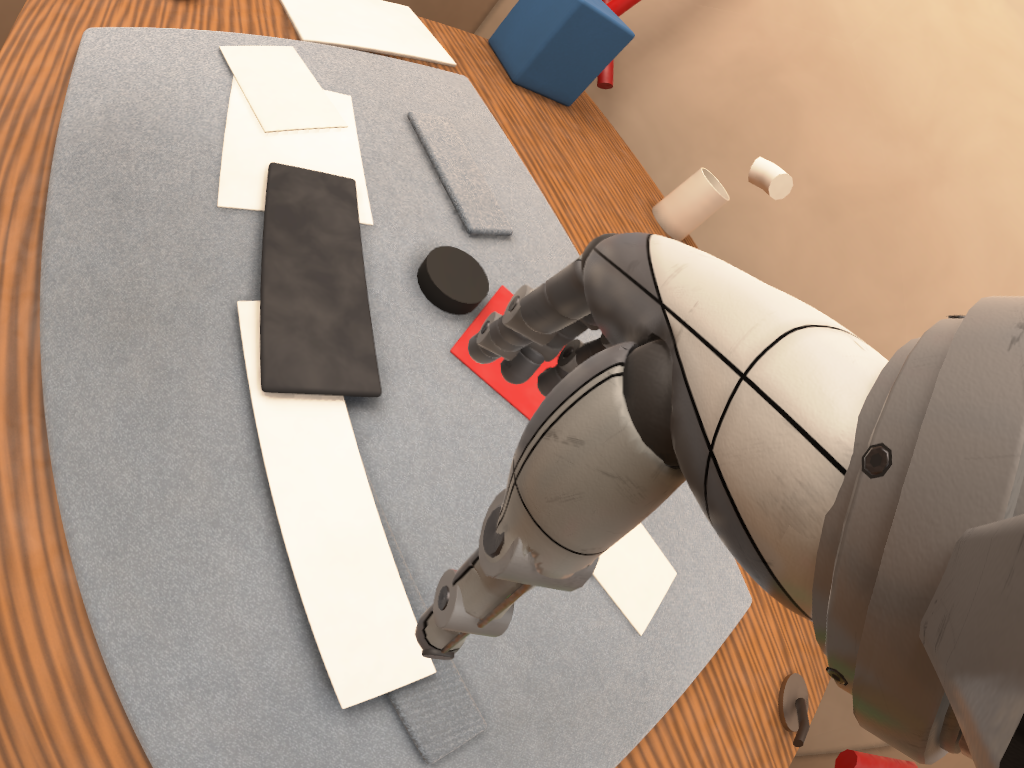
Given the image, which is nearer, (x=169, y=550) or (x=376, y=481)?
(x=169, y=550)

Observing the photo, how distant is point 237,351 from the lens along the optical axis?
425 mm

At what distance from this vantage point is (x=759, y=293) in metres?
0.08

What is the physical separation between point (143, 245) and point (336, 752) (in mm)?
503

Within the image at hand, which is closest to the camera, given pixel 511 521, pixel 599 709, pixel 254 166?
pixel 511 521

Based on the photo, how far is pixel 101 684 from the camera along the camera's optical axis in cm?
24.8

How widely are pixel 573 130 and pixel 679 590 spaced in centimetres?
113.6

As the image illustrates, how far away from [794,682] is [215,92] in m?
1.35

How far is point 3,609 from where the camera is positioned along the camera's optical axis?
21.9cm

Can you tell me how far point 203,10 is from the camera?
2.080 ft

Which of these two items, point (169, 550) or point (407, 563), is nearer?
point (169, 550)

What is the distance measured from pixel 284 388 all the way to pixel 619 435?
39.9cm

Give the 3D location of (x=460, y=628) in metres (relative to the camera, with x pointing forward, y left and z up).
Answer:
(0.130, 0.014, -0.069)

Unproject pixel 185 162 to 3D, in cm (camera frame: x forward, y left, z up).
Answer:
(46.9, 38.7, 26.3)

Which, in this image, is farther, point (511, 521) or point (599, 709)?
point (599, 709)

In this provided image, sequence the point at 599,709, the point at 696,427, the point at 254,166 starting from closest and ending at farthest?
the point at 696,427
the point at 599,709
the point at 254,166

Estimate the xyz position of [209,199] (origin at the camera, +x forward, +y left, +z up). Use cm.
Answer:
(47.1, 34.2, 20.8)

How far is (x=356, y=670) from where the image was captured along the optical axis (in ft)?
1.12

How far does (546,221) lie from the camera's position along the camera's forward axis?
2.777 feet

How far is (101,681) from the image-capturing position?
0.817ft

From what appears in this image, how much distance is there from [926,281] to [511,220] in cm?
121.3

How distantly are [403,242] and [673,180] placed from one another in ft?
4.33

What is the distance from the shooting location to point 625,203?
1.17 metres
